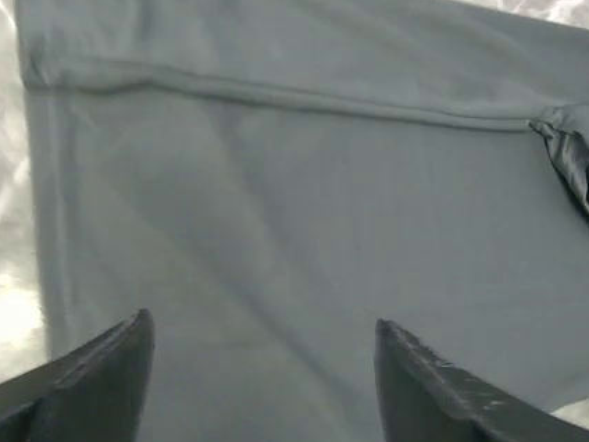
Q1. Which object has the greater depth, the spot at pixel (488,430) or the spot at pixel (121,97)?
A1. The spot at pixel (121,97)

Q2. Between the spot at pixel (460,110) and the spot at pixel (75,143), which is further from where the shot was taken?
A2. The spot at pixel (460,110)

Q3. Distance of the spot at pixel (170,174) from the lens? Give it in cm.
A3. 31.2cm

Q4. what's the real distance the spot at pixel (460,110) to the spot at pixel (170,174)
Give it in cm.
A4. 22.6cm

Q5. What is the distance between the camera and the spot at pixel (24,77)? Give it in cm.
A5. 28.9cm

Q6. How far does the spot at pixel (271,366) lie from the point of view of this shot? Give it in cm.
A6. 31.1cm

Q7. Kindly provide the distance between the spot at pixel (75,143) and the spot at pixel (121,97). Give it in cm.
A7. 3.8cm

